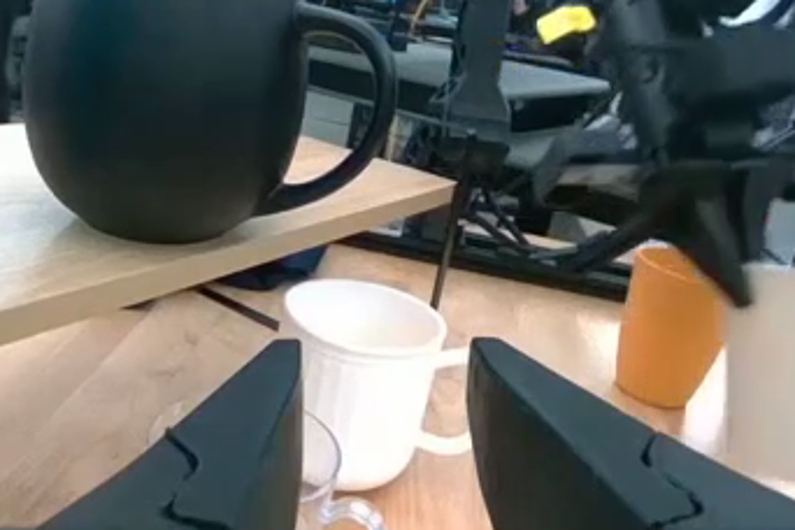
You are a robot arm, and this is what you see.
If the black mug were picked up and set down at the handle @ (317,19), it would have traveled across the image to the right.
The vertical direction in the image that takes the gripper toward the black mug is up.
best vertical move in the frame to get closer to the handle: up
